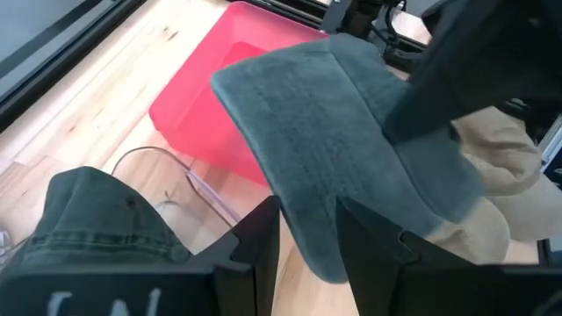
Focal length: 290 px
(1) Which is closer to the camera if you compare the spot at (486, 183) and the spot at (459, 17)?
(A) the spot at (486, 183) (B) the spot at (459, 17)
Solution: B
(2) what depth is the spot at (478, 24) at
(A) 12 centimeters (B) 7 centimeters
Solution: A
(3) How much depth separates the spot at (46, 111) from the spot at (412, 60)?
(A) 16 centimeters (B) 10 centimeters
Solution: A
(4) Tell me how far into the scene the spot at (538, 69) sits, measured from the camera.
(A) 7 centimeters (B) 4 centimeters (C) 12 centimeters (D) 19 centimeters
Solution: C
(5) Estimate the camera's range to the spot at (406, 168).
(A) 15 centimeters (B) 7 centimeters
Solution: A
